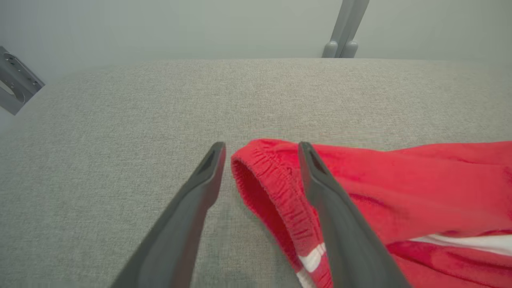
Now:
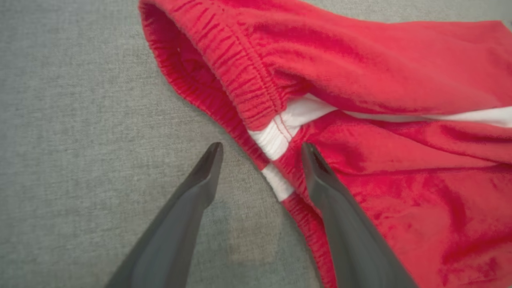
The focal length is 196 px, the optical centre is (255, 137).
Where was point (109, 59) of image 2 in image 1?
hidden
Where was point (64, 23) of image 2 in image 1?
[176, 147]
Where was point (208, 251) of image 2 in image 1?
out of view
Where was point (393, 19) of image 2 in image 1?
[411, 138]
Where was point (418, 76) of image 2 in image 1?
[412, 214]
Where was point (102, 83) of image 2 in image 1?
hidden
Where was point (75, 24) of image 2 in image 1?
[183, 149]
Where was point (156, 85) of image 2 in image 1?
[227, 195]
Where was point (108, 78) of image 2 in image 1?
hidden
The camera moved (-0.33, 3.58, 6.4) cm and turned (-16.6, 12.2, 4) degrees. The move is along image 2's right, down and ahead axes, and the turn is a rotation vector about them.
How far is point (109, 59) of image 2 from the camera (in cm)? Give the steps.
Same point in image 1: hidden, so can't triangulate
Depth by eye ≈ 11.8 cm
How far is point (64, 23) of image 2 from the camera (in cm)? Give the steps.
Same point in image 1: (176, 147)
Lens distortion: too large to triangulate
Depth by eye ≈ 12.0 cm
